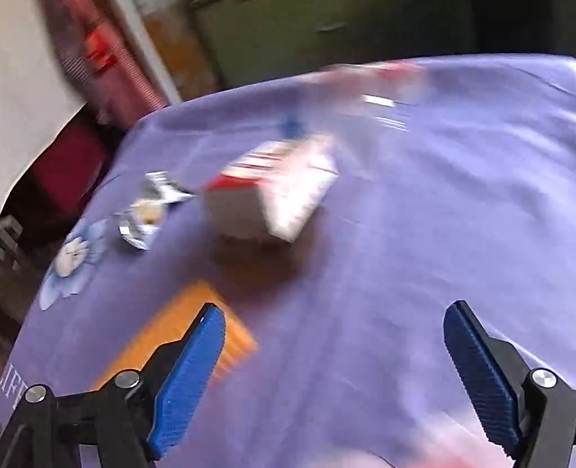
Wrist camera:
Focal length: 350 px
Prompt: Need depth of the spot at pixel (x=499, y=150) from the camera. Use millimetres. No need to be exact.
Response: ~240 millimetres

Prompt: Need depth of the spot at pixel (x=50, y=222) from the camera. Use millimetres. No need to be exact.
Response: ~1249 millimetres

Prompt: Need depth of the spot at pixel (x=354, y=169) from the camera. Use millimetres. No need to be exact.
Response: ~286 millimetres

Prompt: Need depth of the spot at pixel (x=468, y=62) from the camera. Use millimetres. No need to be exact.
Response: ~303 millimetres

Prompt: Need depth of the spot at pixel (x=211, y=46) from the camera. Use millimetres. No need to be exact.
Response: ~1600 millimetres

Prompt: Need depth of the spot at pixel (x=416, y=407) from the camera. Use millimetres. No need to be exact.
Response: ~155 millimetres

Prompt: Find the depth of the spot at pixel (x=499, y=108). Use millimetres. No need to be exact.
Response: ~267 millimetres

Prompt: What's the length of the vector from the spot at pixel (x=468, y=62) to the spot at pixel (x=211, y=46)? Use millimetres. No need to be exact.
Response: ~1636 millimetres

